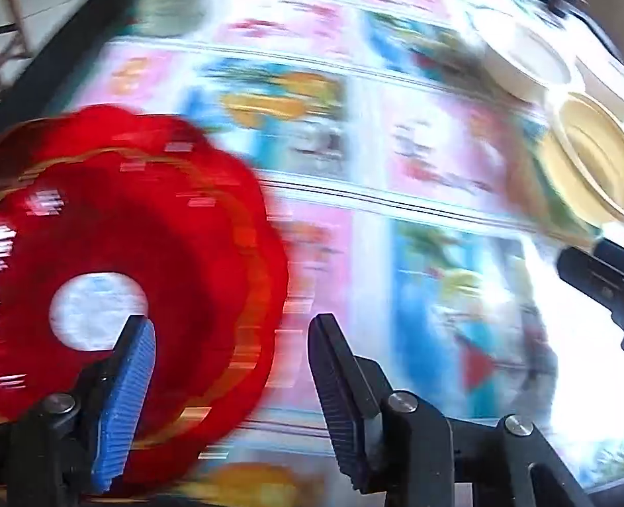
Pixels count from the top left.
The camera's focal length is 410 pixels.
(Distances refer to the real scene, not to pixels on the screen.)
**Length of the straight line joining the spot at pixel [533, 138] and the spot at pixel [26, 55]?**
184.8 cm

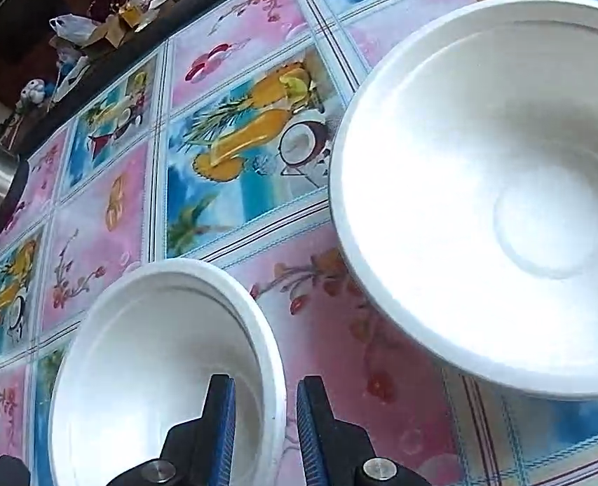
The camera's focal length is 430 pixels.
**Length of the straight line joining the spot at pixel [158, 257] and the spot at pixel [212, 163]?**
6.7 cm

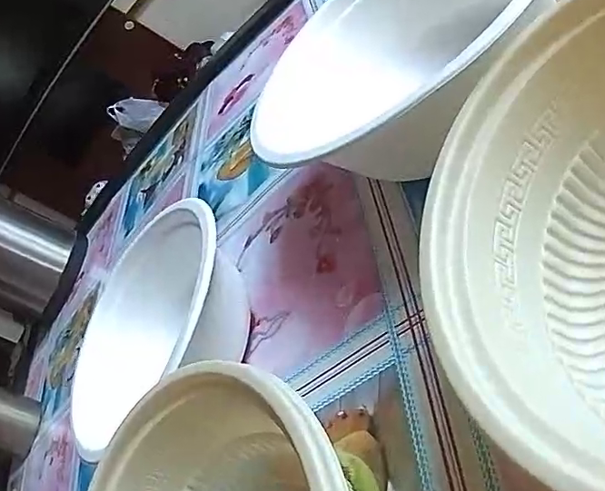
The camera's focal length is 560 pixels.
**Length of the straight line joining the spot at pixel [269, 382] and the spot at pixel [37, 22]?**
238.5 cm

